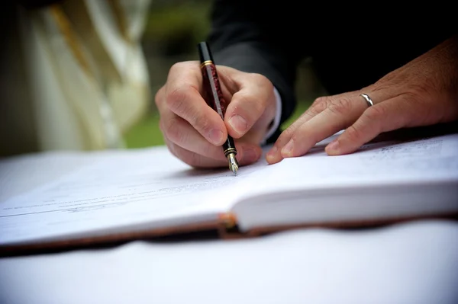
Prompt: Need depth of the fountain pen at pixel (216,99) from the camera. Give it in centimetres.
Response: It's 45.9 cm away.

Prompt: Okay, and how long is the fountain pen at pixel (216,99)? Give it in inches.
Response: I'd guess 4.8 in.

